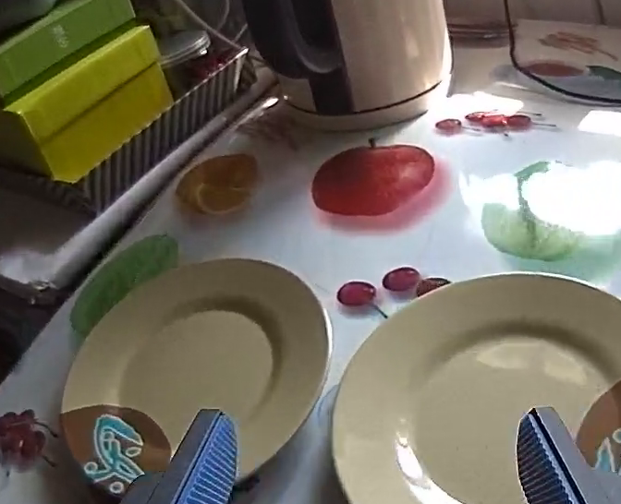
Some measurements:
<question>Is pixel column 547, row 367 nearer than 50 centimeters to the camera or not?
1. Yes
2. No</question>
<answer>1</answer>
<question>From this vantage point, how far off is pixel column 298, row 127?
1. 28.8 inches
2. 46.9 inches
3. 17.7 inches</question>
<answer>3</answer>
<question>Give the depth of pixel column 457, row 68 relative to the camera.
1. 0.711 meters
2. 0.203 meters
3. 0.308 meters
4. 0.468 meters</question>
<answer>4</answer>
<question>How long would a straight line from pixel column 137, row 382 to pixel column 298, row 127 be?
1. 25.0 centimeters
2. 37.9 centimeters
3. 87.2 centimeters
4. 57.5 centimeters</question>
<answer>1</answer>
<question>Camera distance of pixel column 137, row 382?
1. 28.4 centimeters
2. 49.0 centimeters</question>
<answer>1</answer>
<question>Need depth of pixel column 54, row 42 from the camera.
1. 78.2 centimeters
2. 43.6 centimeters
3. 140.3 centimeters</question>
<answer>2</answer>
